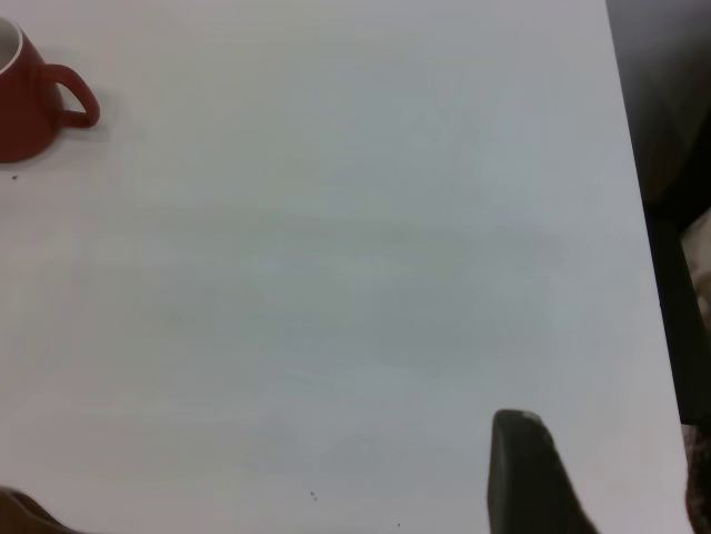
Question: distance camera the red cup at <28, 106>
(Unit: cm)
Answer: 52.0 cm

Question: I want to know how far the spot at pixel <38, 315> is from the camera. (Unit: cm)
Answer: 49.7 cm

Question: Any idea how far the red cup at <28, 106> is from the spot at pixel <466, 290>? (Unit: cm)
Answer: 36.3 cm

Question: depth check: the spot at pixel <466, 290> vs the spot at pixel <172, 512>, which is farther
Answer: The spot at pixel <466, 290>

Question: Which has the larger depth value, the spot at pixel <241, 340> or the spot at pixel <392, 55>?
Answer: The spot at pixel <392, 55>

